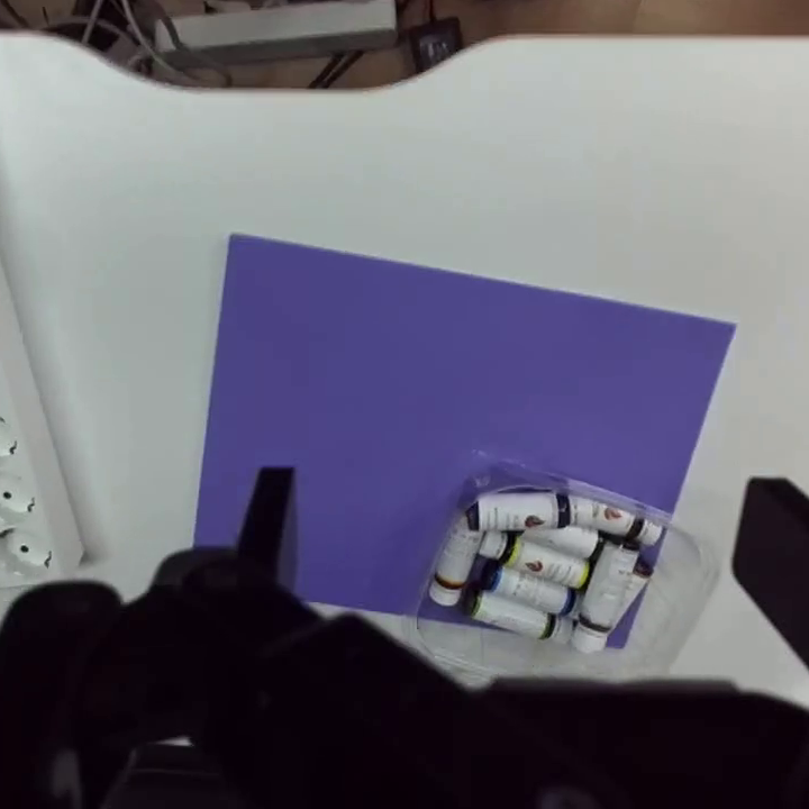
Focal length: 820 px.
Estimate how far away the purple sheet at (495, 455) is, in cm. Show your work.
Actual span: about 32.5 cm
Opposite edges: (210, 405), (680, 489)
Span in the image = sqrt((680 - 210)^2 + (489 - 405)^2) = 477 px
Depth = focal length * actual span / span in the image = 820 * 32.5 / 477 = 55.9 cm
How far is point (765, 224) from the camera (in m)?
0.504
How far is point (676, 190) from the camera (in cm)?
49.7
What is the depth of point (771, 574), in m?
0.148
